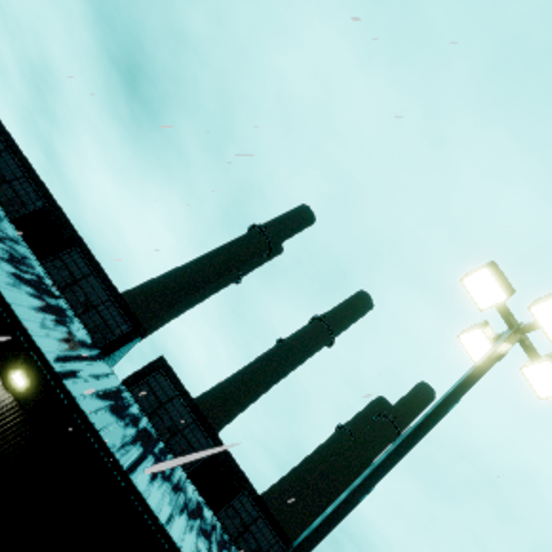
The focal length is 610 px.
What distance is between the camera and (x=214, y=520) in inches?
833

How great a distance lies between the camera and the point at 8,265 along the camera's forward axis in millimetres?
18263

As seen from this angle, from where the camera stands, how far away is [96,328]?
1005 inches

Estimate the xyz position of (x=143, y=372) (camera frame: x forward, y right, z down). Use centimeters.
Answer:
(2544, -505, 389)

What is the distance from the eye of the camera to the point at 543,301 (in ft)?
28.2

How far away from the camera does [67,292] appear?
2561cm

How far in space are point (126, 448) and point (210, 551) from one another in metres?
4.01

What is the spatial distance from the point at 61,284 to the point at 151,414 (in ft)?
20.3

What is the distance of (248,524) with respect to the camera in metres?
25.0

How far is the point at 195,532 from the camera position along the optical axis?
1770 cm

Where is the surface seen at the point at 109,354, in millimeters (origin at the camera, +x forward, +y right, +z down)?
(25215, -6286, 3151)

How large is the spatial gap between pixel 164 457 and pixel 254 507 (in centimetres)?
662

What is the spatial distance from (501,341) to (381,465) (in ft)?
9.74

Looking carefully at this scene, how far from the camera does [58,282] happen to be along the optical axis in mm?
25590

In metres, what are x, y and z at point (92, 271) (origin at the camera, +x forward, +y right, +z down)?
(26.17, -7.17, -0.13)

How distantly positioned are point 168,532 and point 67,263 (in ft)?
45.2

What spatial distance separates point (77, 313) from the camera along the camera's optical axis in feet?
83.5
